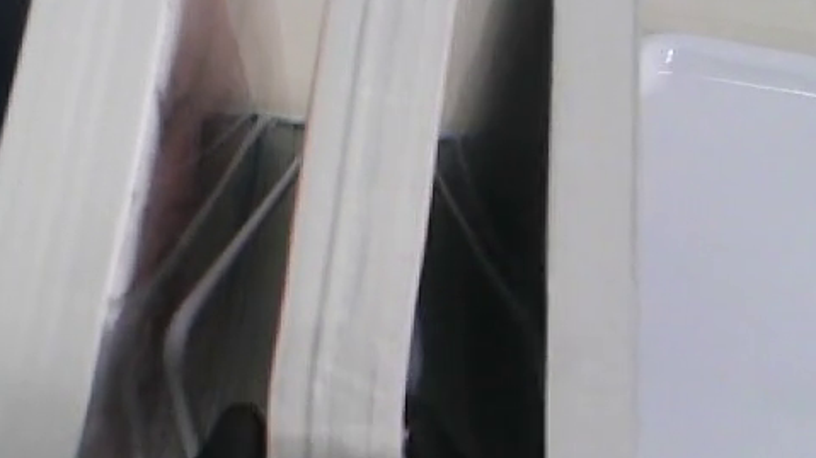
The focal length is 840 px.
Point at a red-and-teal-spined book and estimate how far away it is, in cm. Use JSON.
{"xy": [350, 211], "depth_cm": 9.8}
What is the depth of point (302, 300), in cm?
9.5
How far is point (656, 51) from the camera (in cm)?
32.0
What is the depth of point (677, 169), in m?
0.312
